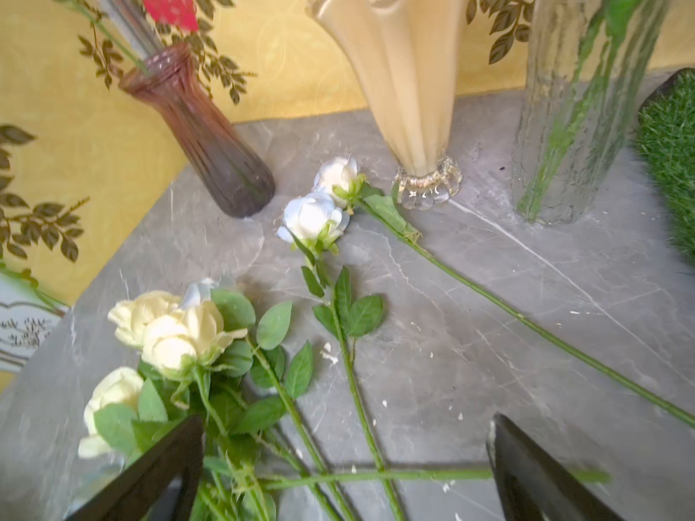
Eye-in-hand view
Point (285, 80) appears at a camera distance of 61cm.
By my estimate, point (402, 278) is 34cm from the camera.
From the viewpoint of this photo, point (441, 122) is 30cm away.
